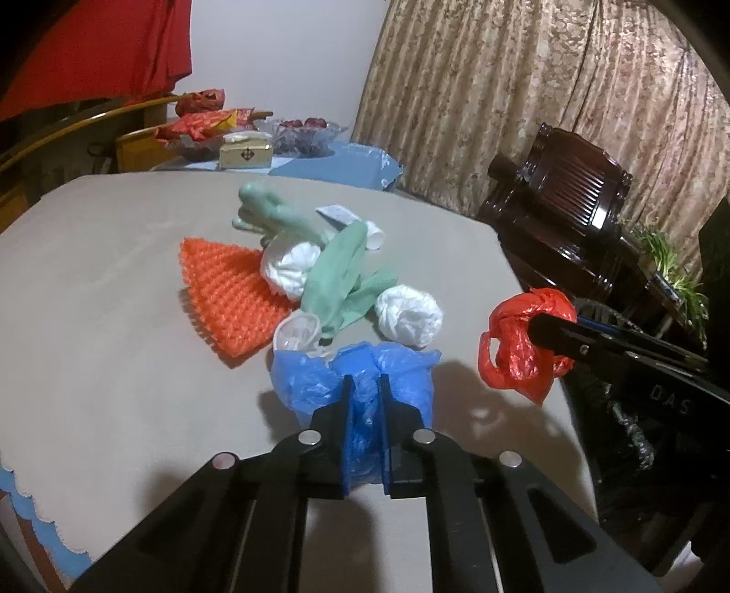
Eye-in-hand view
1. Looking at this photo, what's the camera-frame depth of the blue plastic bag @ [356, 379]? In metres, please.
0.123 metres
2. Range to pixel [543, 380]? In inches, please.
5.3 inches
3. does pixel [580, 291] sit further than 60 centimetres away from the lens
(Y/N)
Y
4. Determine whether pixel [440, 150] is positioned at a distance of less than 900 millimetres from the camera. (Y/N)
N
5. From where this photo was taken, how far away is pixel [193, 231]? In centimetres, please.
30.0 centimetres
